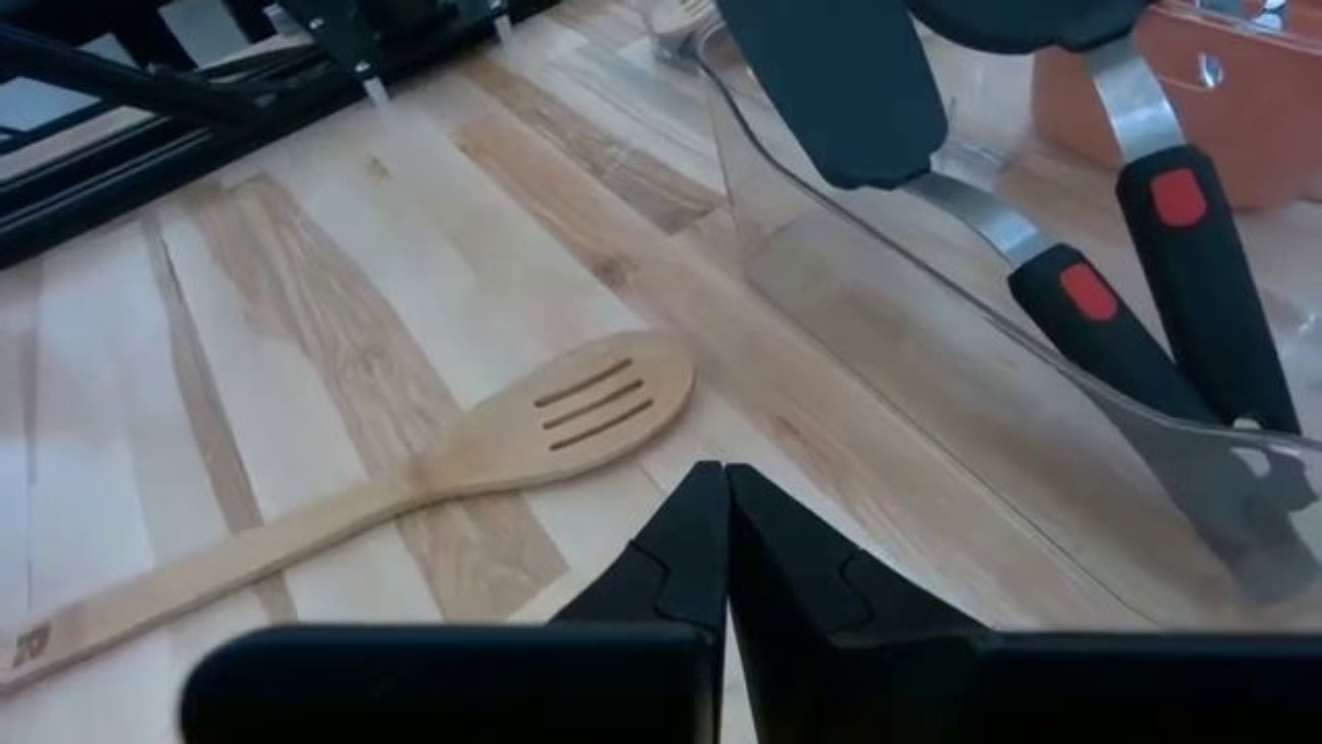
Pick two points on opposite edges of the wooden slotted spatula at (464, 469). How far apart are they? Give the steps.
Physical size ≈ 25.1 cm
Opposite edges: (98, 652), (687, 358)
Apparent size = √((687 - 98)² + (652 - 358)²) = 658 px
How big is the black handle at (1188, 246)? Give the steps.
Physical size ≈ 8.9 cm
Opposite edges: (1156, 154), (1249, 415)
Apparent size = √((1249 - 1156)² + (415 - 154)²) = 277 px
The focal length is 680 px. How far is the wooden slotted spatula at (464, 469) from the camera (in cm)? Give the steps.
Distance = focal length × physical size / apparent size = 680 × 25.1 / 658 = 25.9 cm
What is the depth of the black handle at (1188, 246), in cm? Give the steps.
Distance = focal length × physical size / apparent size = 680 × 8.9 / 277 = 21.8 cm
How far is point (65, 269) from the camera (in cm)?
41.5
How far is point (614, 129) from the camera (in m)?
0.41
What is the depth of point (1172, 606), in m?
0.20
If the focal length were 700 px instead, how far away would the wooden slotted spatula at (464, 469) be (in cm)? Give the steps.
Distance = focal length × physical size / apparent size = 700 × 25.1 / 658 = 26.7 cm
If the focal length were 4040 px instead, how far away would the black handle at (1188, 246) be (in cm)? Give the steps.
Distance = focal length × physical size / apparent size = 4040 × 8.9 / 277 = 129.8 cm
